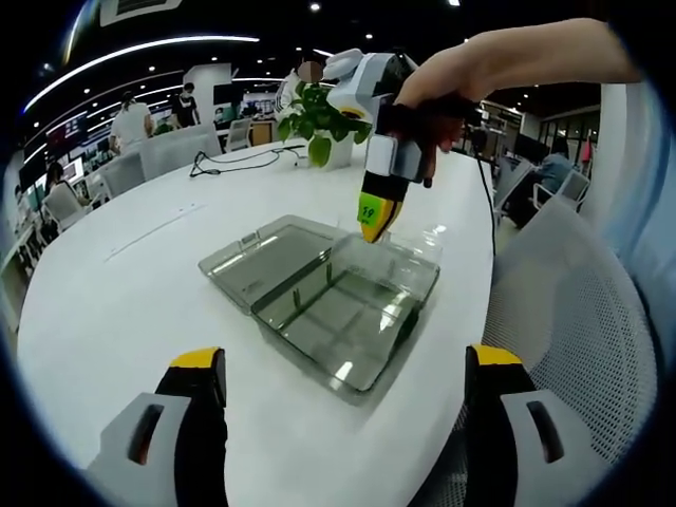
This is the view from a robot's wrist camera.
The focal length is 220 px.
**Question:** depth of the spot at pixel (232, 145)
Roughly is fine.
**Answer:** 233 cm.

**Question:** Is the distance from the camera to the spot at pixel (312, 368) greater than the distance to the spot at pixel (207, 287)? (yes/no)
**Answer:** No.

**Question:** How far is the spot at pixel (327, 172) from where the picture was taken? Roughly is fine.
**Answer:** 64 cm.

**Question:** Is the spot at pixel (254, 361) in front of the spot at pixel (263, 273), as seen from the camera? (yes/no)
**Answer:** Yes.

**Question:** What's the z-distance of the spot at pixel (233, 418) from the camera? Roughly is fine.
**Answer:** 12 cm.

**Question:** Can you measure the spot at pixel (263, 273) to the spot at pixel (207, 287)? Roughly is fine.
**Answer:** 9 cm.

